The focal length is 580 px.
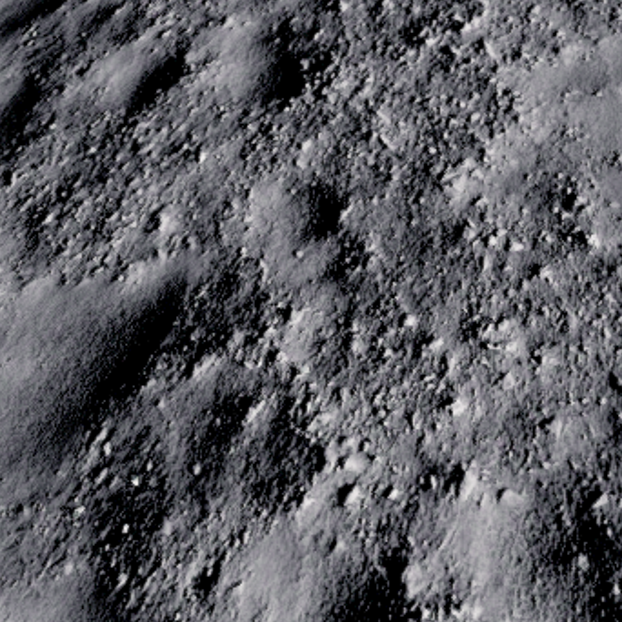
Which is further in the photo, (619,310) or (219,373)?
(219,373)

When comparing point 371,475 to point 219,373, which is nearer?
point 371,475

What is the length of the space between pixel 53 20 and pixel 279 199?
329 centimetres

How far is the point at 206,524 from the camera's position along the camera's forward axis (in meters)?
2.83

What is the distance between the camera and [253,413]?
120 inches

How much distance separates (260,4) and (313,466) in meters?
3.90

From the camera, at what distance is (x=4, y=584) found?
9.69 feet

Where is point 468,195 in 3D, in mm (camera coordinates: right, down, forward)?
(965, -702, 3401)

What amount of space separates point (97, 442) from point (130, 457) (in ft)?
0.71

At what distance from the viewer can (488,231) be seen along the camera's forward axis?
3239 millimetres

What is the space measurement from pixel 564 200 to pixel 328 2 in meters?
2.70

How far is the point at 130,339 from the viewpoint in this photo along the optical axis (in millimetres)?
3489

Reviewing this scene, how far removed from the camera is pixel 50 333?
3.66 m

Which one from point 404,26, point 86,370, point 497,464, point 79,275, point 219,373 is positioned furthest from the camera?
point 404,26

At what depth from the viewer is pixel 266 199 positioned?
3766mm

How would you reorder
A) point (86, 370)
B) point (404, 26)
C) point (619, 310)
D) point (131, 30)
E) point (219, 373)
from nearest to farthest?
1. point (619, 310)
2. point (219, 373)
3. point (86, 370)
4. point (404, 26)
5. point (131, 30)

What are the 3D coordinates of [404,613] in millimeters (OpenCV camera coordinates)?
(403, 1251, 2413)

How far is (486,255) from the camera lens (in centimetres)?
317

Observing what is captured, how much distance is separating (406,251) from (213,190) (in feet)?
4.60

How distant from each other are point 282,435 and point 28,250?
7.39ft

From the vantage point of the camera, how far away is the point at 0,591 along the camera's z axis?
2.94 meters

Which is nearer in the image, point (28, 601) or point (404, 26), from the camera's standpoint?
point (28, 601)

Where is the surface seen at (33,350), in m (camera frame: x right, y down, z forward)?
(-1.56, 0.22, 3.63)
